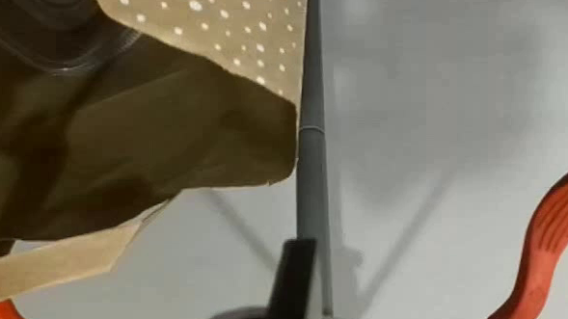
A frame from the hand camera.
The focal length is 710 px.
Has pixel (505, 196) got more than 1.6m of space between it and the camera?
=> no
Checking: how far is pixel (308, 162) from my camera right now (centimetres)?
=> roughly 64.9cm
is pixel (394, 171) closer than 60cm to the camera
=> no
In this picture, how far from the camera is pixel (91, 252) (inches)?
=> roughly 13.8in
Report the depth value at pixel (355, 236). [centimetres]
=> roughly 75.8cm
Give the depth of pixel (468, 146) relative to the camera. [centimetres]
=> roughly 81.0cm
